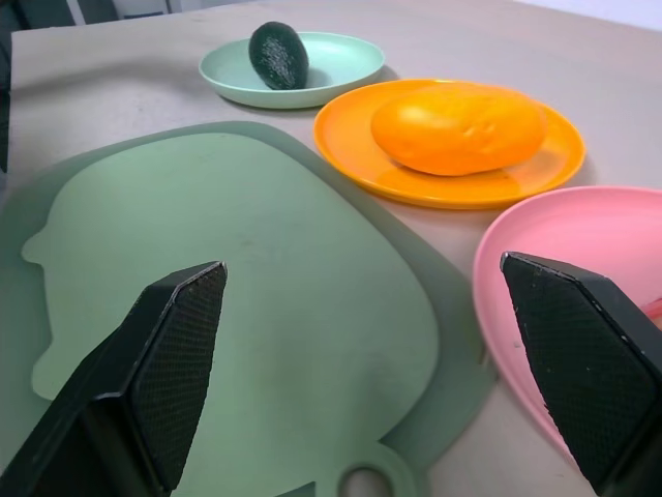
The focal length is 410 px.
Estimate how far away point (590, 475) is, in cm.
6.8
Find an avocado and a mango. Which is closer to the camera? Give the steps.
Avocado: pixel (276, 53), depth: about 36.9 cm
Mango: pixel (457, 126), depth: about 24.4 cm
Comparison: 24.4 < 36.9
Closer: mango
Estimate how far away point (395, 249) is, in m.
0.232
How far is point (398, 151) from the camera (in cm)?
26.7
